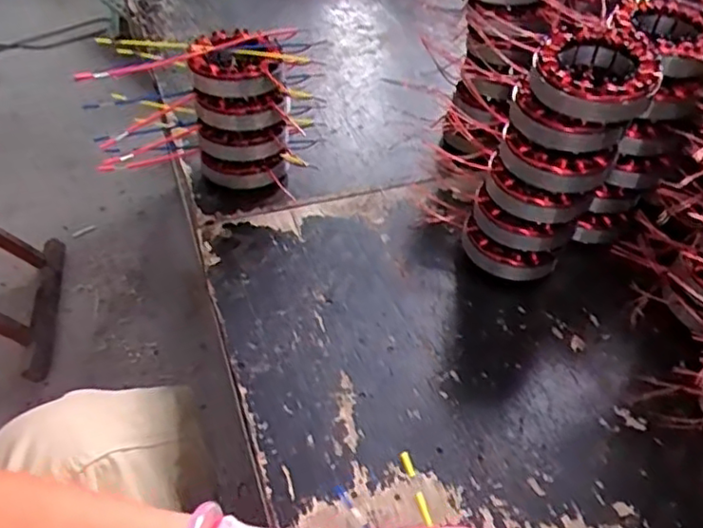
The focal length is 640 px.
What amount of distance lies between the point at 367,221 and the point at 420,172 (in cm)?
10.0

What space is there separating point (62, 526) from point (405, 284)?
329 mm

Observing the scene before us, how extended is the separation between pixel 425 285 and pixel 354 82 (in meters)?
0.379

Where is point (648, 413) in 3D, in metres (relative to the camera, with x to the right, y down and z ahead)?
(0.216, 0.109, 0.464)

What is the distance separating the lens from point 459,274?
22.44 inches

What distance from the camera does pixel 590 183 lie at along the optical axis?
48.9 cm

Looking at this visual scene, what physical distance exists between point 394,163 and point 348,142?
0.061 meters

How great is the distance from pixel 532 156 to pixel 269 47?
26.1cm

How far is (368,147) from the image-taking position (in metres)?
0.707

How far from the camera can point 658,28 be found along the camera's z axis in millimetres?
526

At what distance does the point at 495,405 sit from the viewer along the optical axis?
469 mm

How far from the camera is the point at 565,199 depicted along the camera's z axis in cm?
49.5

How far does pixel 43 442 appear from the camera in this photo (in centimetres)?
44.0

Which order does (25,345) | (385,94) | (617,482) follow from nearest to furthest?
(617,482) < (385,94) < (25,345)

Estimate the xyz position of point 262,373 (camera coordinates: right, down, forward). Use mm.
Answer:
(-67, 83, 483)

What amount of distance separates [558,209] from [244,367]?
273 millimetres

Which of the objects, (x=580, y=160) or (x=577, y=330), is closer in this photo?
(x=580, y=160)

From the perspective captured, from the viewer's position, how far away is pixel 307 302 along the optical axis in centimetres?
53.2

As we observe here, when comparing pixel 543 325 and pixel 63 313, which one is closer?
pixel 543 325

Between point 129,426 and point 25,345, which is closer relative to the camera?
point 129,426

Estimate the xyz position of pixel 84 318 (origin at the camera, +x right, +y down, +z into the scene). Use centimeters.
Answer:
(-56.9, 11.6, 135.3)

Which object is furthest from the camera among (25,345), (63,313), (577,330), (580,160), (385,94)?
(63,313)

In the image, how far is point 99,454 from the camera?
1.430 ft
